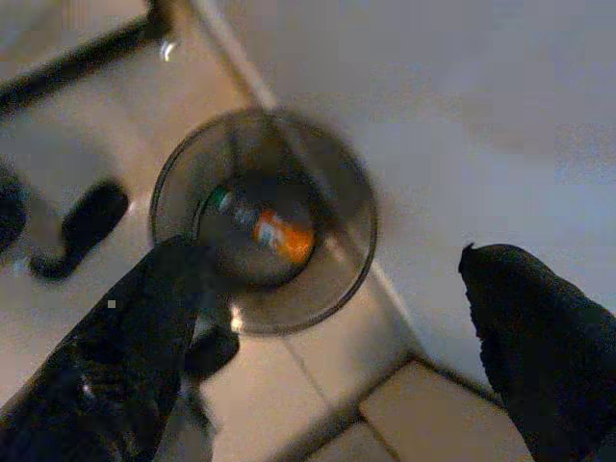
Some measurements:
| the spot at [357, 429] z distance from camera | 63.0 cm |
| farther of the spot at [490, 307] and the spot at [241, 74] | the spot at [241, 74] |
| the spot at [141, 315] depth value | 6.7 cm |
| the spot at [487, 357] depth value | 8.8 cm |
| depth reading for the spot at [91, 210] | 57.6 cm |
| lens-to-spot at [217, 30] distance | 53.7 cm |
